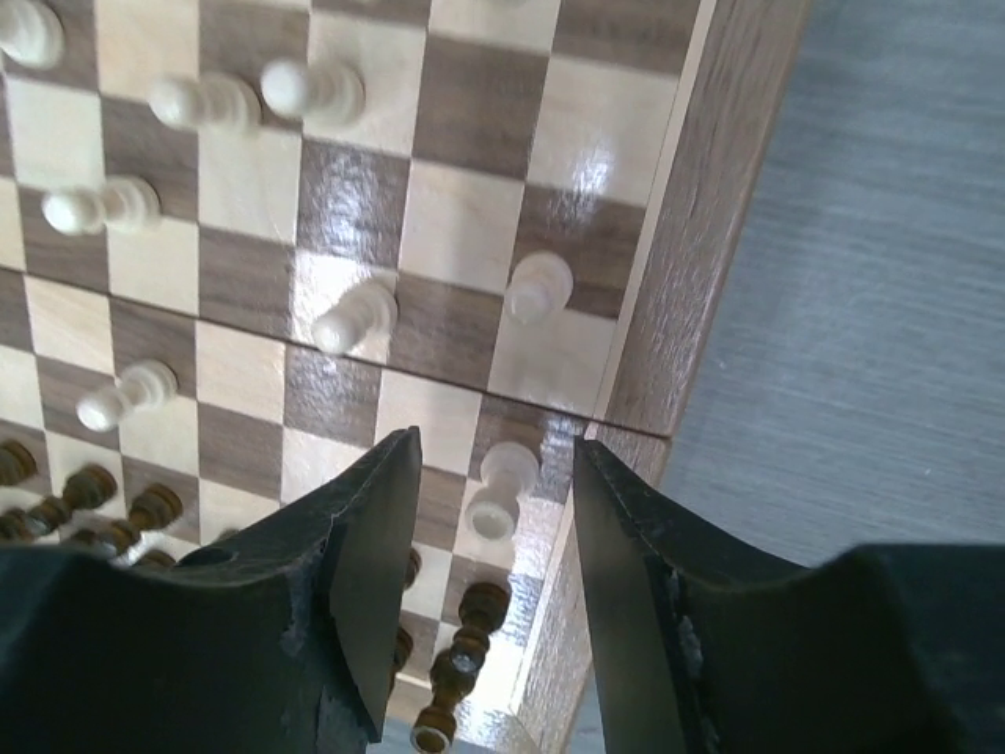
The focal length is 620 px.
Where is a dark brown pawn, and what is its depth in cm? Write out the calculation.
Location: (19, 467)
Opposite edges: (18, 443), (18, 483)
Apparent span = 483 - 443 = 40 px
Physical span ~ 1.4 cm
Distance = focal length * physical span / apparent span = 620 * 1.4 / 40 = 21.7 cm
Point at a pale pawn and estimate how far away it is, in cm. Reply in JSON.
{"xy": [123, 204], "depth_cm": 16.6}
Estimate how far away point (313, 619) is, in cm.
6.9
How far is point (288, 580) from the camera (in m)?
0.06
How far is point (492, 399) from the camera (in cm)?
17.6
